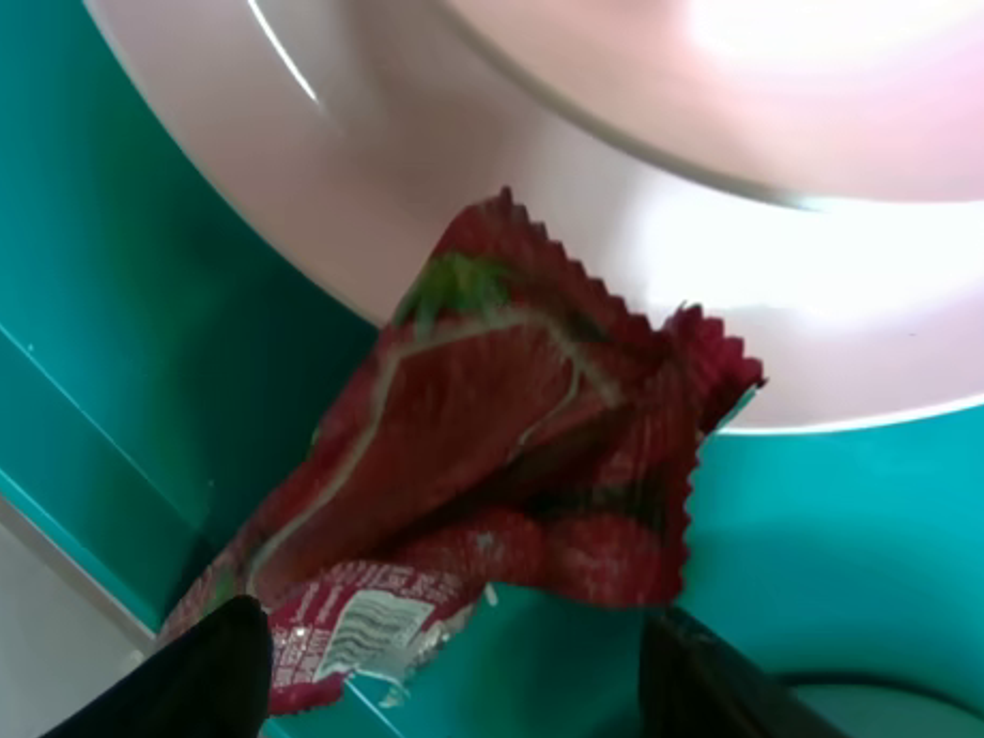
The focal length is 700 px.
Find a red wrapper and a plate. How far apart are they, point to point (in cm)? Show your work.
Red wrapper: pixel (520, 418), depth: about 8.6 cm
Plate: pixel (914, 311), depth: about 10.3 cm
Gap across the image: about 6.2 cm
Depth gap = 10.3 - 8.6 = 1.7 cm
Total distance = sqrt(gap across the image^2 + depth gap^2) = sqrt(6.2^2 + 1.7^2) = 6.4 cm
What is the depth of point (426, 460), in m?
0.091
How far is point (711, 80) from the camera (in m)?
0.089
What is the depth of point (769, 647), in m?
0.154
